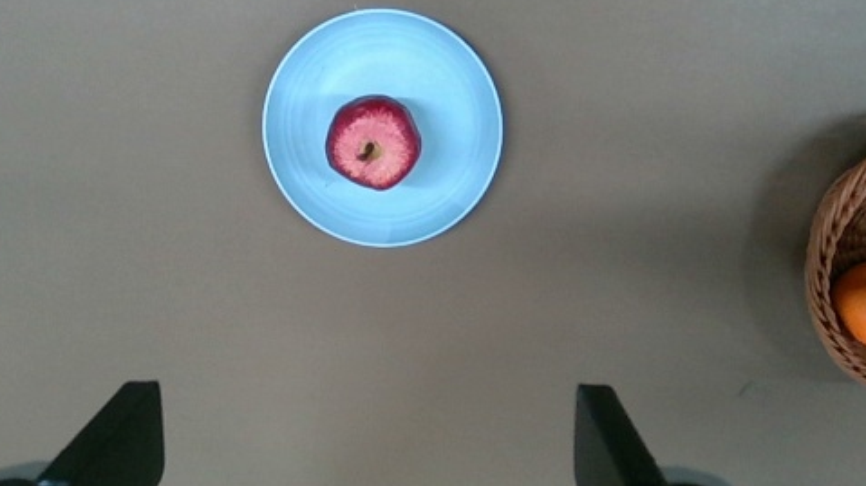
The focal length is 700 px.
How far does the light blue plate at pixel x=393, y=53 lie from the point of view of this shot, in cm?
58.3 cm
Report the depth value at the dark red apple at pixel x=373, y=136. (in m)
0.521 m
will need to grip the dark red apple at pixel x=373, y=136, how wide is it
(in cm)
7.1 cm
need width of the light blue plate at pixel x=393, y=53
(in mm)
199 mm
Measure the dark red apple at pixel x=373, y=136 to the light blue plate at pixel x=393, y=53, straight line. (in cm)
9.5 cm
